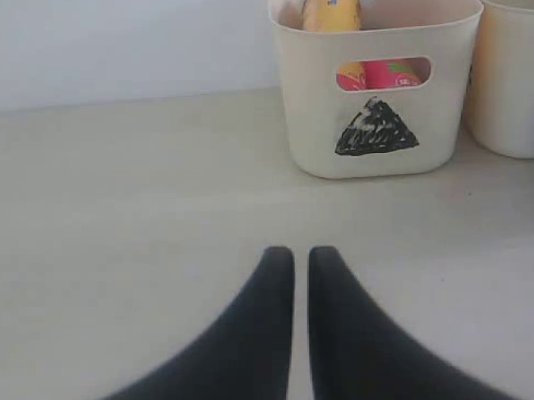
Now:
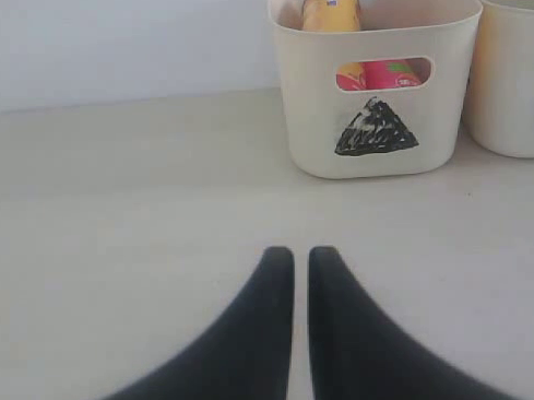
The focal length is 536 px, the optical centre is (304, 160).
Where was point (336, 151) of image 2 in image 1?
[337, 151]
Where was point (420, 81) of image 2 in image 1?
[420, 81]
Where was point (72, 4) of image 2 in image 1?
[71, 4]
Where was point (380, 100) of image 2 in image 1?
[380, 99]
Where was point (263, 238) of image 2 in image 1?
[262, 239]
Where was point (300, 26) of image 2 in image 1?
[301, 26]
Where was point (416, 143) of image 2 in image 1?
[417, 143]
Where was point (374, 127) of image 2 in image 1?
[374, 127]
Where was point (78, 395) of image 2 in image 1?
[76, 396]
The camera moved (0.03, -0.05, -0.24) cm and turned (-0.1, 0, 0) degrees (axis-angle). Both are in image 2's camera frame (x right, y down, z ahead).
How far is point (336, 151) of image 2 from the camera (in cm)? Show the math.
Same point in image 1: (337, 151)
Lens distortion: small
With the camera's turn undone = (337, 151) rotated by (0.1, 0, 0) degrees = (337, 150)
Parallax in x = 337 − 336 = 1 px, too small to triangulate
Depth by eye ≈ 48.6 cm
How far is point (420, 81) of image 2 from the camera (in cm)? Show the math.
Same point in image 1: (420, 81)
Lens distortion: small
With the camera's turn undone = (420, 81) rotated by (0.1, 0, 0) degrees = (420, 80)
Parallax in y = 80 − 81 = -1 px, too small to triangulate
Depth by eye ≈ 51.1 cm
